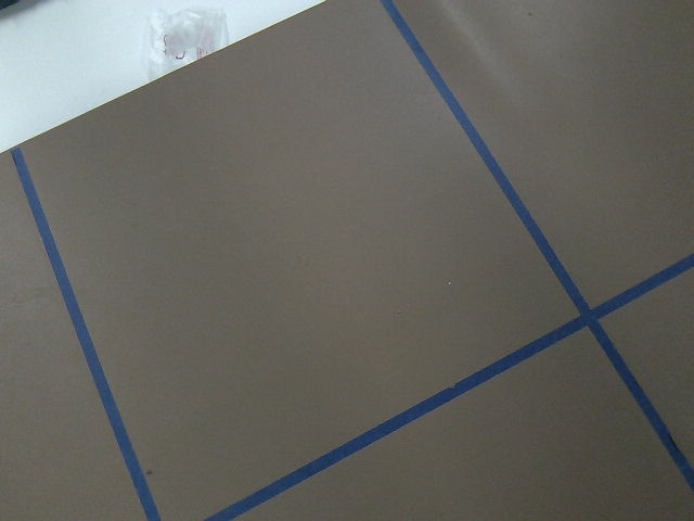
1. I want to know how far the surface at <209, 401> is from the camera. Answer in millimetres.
444 millimetres.
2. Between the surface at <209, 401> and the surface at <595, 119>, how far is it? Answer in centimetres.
43.6 centimetres.
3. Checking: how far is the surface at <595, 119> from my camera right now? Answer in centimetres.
50.2 centimetres.
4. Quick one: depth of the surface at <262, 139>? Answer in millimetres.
505 millimetres.
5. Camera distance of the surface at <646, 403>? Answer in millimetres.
432 millimetres.
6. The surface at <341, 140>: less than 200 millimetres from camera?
No.
